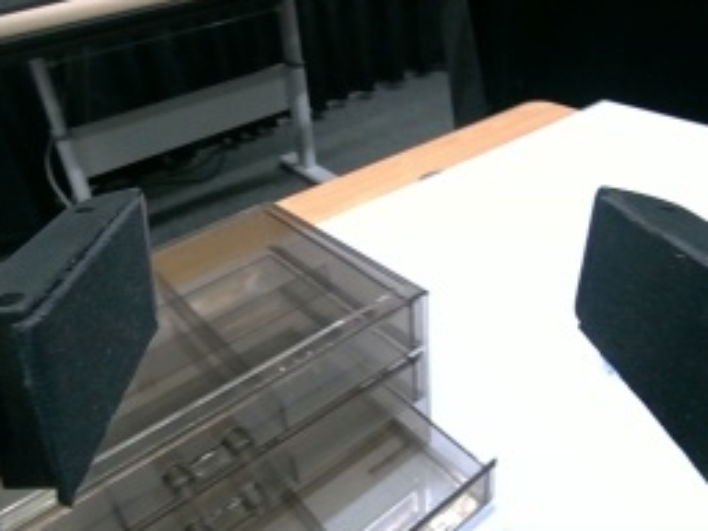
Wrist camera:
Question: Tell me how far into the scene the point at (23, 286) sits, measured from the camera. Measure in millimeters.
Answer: Close to 73 mm.

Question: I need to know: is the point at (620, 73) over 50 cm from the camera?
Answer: Yes

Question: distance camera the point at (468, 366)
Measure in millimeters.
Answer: Looks like 376 mm.

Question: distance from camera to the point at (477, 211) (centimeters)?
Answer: That's 53.0 cm.

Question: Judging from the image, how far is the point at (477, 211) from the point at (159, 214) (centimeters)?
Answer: Estimated: 164.0 cm.

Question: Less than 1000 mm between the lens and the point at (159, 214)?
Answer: No

